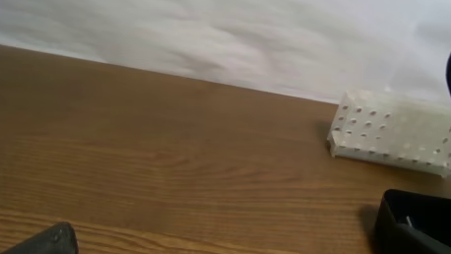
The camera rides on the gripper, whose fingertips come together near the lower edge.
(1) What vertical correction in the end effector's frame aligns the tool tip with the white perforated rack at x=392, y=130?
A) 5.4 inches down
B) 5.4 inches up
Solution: A)
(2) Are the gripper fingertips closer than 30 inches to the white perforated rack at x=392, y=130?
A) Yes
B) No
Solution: A)
